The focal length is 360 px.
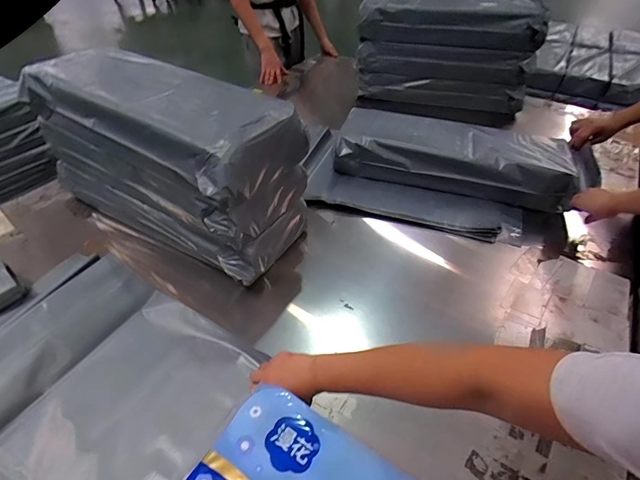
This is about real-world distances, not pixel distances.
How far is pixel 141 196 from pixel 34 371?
1.221ft

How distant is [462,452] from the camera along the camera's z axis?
0.543 meters

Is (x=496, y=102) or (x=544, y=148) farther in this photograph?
(x=496, y=102)

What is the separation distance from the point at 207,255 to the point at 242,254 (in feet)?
0.340

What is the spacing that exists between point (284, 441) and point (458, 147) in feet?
2.712

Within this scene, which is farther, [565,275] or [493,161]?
[493,161]

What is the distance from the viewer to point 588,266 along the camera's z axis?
845 mm

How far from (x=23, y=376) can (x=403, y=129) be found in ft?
3.318

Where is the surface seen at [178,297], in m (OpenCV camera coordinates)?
(-0.398, 0.161, 1.013)

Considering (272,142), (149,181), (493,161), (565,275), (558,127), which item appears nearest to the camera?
(272,142)

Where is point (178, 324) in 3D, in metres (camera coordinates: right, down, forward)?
(-0.266, 0.159, 0.675)

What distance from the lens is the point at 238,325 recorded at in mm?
880

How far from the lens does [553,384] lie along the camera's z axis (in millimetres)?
294

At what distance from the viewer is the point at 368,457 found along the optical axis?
1.431ft

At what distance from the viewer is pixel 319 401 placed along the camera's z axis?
592 millimetres

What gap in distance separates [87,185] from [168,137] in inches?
17.43

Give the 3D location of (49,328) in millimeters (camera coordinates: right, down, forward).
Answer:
(-474, 154, 626)

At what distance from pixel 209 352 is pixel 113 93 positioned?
0.508 meters

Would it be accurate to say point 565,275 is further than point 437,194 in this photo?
No

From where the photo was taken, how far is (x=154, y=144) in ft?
2.027

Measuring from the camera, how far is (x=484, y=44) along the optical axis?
1.251 meters

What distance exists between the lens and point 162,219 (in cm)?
78.8

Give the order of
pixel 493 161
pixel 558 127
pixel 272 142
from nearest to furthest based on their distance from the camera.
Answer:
1. pixel 272 142
2. pixel 493 161
3. pixel 558 127
